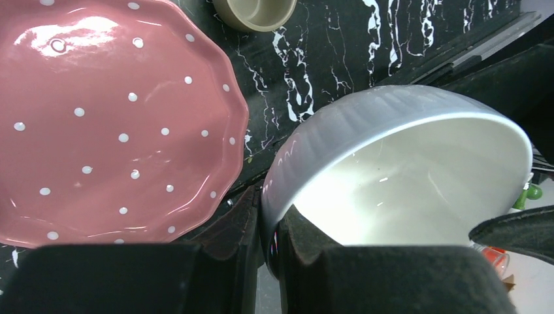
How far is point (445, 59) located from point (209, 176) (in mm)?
431

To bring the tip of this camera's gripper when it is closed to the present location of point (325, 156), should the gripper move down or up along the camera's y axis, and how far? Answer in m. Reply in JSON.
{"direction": "up", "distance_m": 0.019}

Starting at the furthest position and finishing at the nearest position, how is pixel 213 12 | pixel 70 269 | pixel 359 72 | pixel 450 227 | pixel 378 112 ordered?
1. pixel 359 72
2. pixel 213 12
3. pixel 450 227
4. pixel 378 112
5. pixel 70 269

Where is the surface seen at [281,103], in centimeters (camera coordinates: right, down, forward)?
(1.2, -6.5, 32.9)

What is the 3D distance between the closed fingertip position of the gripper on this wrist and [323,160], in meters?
0.07

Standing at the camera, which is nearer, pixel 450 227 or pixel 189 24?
pixel 450 227

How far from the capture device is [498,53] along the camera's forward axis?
6.21 inches

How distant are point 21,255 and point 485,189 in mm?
350

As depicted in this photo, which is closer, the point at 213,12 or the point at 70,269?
the point at 70,269

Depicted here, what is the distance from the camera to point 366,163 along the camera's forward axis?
6.33 inches

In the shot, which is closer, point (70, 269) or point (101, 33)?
point (70, 269)

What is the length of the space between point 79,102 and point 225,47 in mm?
141

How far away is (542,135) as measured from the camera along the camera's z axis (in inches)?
6.64

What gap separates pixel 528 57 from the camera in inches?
5.86

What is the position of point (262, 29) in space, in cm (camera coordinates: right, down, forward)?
(-0.8, -11.0, 23.6)

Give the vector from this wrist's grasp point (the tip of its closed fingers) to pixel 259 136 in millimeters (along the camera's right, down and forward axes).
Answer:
(-13, -45, 178)

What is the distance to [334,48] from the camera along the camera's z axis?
0.34 meters

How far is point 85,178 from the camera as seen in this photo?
0.677 ft

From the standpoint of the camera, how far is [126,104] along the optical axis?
209 mm

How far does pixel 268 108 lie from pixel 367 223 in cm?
19.2

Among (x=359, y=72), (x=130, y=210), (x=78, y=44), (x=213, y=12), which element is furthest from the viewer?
(x=359, y=72)

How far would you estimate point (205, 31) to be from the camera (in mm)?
264

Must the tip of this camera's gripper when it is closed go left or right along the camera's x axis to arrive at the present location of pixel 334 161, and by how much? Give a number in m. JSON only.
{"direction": "right", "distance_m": 0.022}

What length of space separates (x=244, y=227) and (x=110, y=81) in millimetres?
171

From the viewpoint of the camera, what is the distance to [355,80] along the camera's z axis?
14.63 inches

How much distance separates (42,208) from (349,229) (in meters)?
0.21

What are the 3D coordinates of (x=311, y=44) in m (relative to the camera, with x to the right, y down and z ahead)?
(0.046, -0.133, 0.324)
